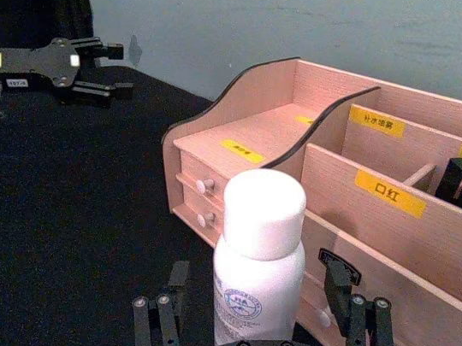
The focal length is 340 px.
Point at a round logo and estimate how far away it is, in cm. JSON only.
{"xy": [244, 305], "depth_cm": 14.9}
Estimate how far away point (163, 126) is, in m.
0.550
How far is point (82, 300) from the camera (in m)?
0.259
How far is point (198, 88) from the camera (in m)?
0.684
